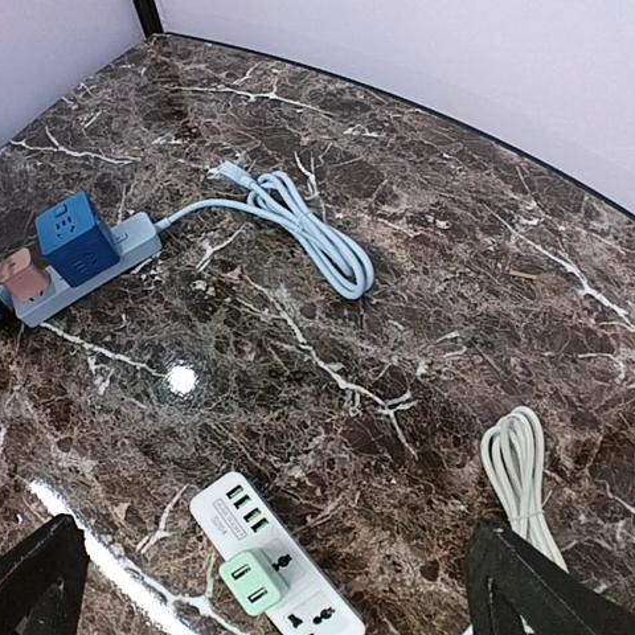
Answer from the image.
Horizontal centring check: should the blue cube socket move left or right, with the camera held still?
right
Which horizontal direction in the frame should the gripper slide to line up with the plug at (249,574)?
left
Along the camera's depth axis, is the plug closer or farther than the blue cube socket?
closer
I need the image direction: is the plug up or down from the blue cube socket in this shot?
down
